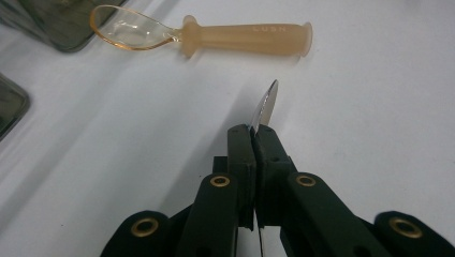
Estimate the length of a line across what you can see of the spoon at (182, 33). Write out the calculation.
Real size ≈ 13.6 cm
Endpoints: (90, 25), (310, 45)
Apparent size = sqrt((310 - 90)^2 + (45 - 25)^2) = 221 px
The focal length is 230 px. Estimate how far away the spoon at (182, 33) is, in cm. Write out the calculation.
Distance from the camera = focal length * real size / apparent size = 230 * 13.6 / 221 = 14.2 cm
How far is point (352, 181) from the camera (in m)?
0.127
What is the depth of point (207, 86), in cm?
14.1
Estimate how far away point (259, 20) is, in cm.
16.4
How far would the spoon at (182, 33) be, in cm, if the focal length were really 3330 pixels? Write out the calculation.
Distance from the camera = focal length * real size / apparent size = 3330 * 13.6 / 221 = 204.9 cm
